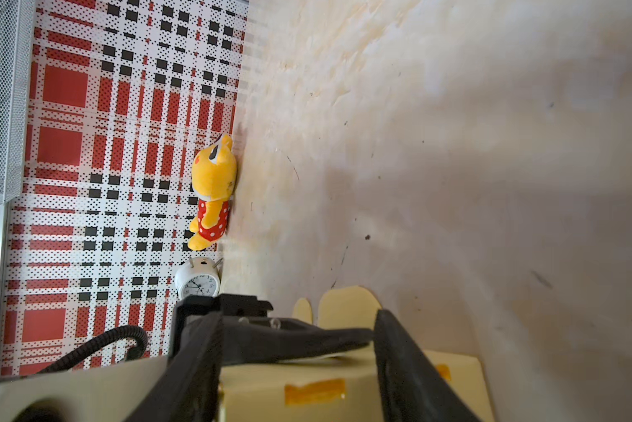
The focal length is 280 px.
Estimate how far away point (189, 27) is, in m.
0.663
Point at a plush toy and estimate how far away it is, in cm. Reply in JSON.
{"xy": [214, 170], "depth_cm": 51.0}
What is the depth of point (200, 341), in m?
0.078
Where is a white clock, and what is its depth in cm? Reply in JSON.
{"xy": [194, 276], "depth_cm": 56.2}
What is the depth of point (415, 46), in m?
0.163
